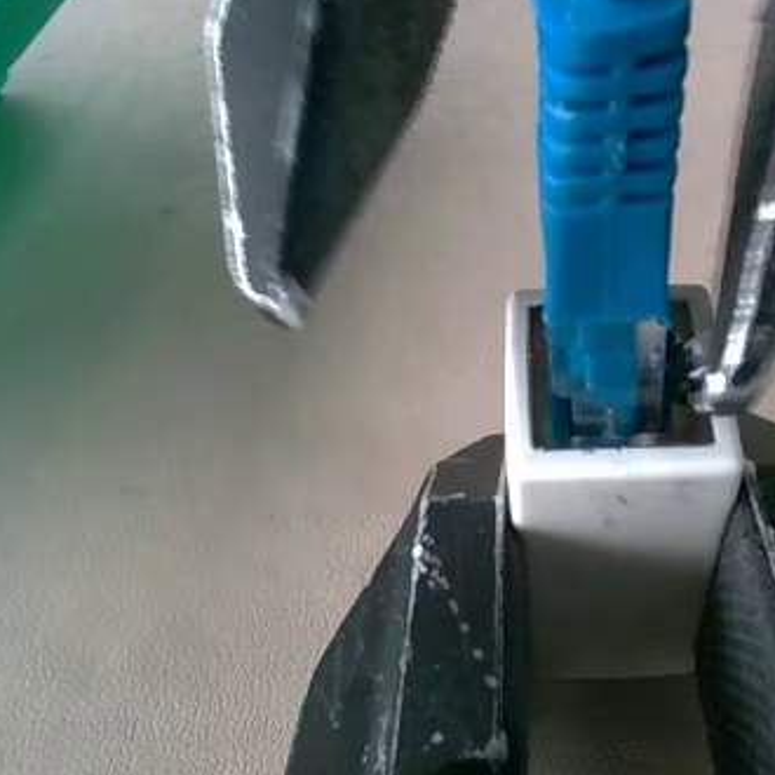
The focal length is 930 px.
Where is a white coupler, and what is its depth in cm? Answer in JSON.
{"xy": [621, 522], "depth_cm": 7.5}
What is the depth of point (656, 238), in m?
0.066
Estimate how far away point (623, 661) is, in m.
0.086
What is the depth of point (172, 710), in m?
0.090
